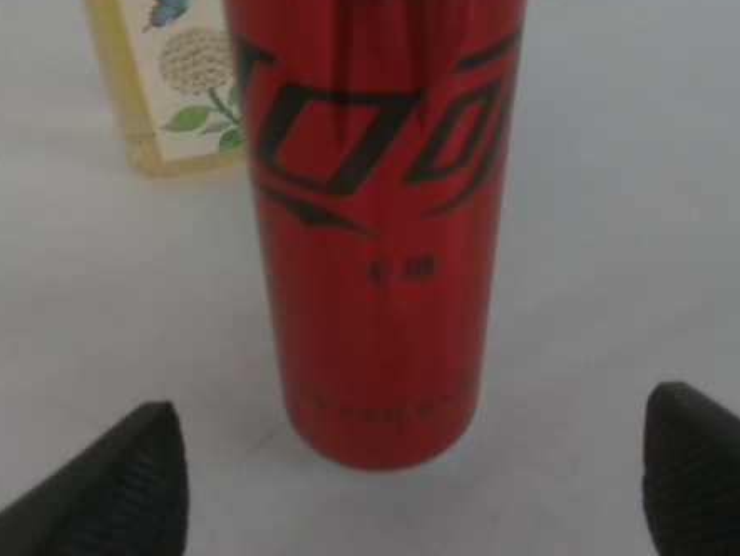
In the wrist image, what vertical offset does the yellow bottle near <171, 62> have from the end effector's pointing axis?
=> Up by 3.7 cm.
how far to the can near <372, 205> from the fingertips
=> 5.1 cm.
Along the gripper's forward direction, how far do the fingertips have left to the yellow bottle near <171, 62>?
=> 18.7 cm.
How much lateral travel brings the tool tip in line with the yellow bottle near <171, 62>?
=> Left by 8.6 cm.
